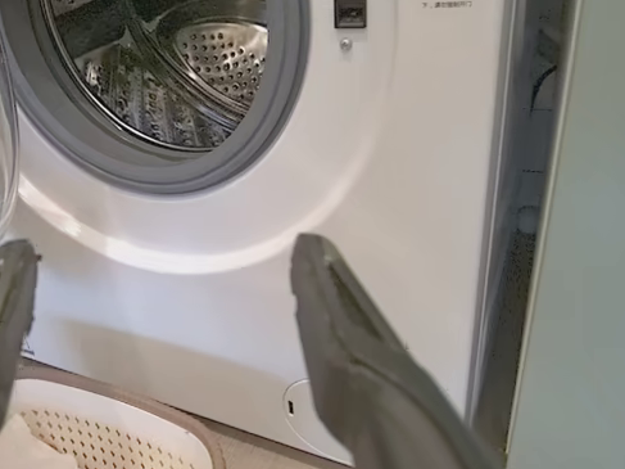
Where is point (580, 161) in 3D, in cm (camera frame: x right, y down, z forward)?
(16.7, -4.8, 44.3)

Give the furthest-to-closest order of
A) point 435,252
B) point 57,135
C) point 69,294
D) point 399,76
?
point 69,294, point 57,135, point 435,252, point 399,76

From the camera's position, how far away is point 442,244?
502mm

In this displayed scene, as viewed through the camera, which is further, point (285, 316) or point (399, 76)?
point (285, 316)

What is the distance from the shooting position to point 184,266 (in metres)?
0.611

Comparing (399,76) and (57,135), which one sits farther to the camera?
(57,135)

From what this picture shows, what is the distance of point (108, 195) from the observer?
24.18 inches

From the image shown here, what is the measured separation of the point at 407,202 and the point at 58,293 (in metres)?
0.431

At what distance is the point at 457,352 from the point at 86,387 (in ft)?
1.117

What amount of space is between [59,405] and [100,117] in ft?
0.984

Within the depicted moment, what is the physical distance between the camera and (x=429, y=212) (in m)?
0.490

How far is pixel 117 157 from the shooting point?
1.934 ft

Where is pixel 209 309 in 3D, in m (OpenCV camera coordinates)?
(-0.101, 0.076, 0.627)

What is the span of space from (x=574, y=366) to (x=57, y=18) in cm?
56.9

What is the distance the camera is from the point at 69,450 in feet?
2.118

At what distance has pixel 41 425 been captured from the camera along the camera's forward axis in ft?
2.075

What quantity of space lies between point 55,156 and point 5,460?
30.5cm

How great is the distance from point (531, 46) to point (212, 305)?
362 mm

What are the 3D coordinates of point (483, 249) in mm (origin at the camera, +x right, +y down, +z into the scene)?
(119, 10, 496)

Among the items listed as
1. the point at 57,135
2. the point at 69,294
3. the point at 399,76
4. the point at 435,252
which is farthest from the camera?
the point at 69,294

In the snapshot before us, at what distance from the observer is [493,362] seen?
0.589m

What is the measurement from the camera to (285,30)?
1.501 ft

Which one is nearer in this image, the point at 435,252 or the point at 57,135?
the point at 435,252
